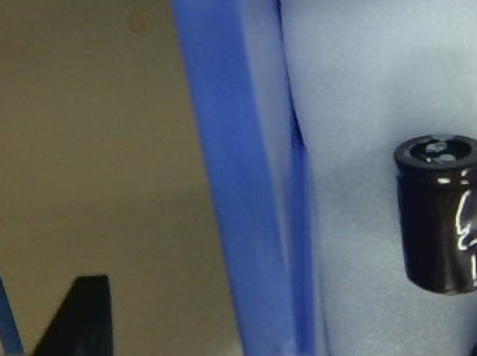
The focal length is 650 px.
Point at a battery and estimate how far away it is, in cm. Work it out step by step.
Position in the image: (444, 212)
Endpoints: (440, 136), (450, 293)
Size in the image = sqrt((450 - 440)**2 + (293 - 136)**2) = 157 px
Actual size ~ 5.0 cm
Depth = focal length * actual size / size in the image = 650 * 5.0 / 157 = 20.7 cm
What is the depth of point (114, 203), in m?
0.268
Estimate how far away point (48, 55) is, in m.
0.255
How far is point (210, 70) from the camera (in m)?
0.109
